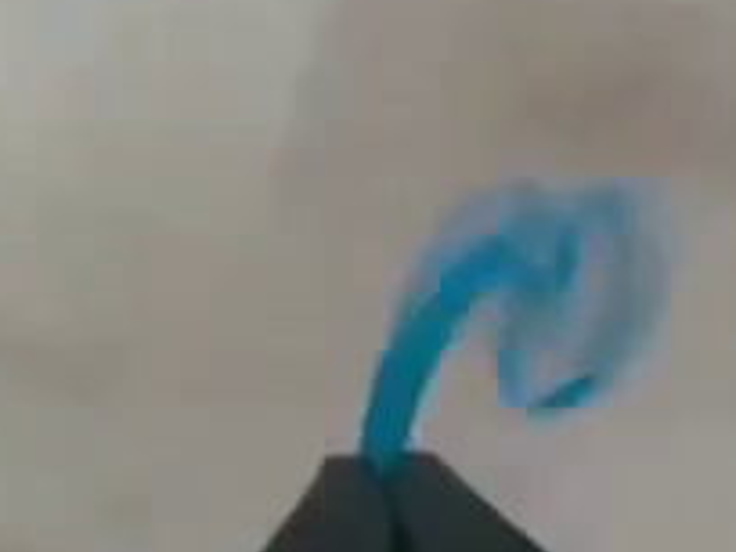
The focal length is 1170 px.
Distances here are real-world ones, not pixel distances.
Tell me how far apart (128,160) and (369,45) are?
0.035 metres

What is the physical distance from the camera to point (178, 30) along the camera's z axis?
14.8cm

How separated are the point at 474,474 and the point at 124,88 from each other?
7.1 cm

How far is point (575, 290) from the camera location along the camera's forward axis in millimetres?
163

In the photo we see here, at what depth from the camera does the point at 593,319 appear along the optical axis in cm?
16.4

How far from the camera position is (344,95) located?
0.153m

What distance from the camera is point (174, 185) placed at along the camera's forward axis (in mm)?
151

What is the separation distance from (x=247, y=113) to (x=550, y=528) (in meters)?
0.072

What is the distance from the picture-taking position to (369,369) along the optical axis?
160 mm

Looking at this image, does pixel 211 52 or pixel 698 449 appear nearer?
pixel 211 52

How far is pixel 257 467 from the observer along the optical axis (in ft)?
0.521

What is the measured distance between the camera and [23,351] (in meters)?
0.151

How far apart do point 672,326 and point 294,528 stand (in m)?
0.098

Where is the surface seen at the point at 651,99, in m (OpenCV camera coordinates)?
(0.037, -0.024, 0.161)

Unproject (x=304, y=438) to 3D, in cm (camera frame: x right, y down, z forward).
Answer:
(-0.9, 2.2, 15.9)

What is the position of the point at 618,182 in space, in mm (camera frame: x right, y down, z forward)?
(33, -13, 162)

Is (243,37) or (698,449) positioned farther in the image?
(698,449)

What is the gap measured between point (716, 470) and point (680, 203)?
1.53 inches

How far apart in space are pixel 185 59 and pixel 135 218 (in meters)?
0.021

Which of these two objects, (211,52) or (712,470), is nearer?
(211,52)

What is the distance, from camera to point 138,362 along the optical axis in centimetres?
15.4
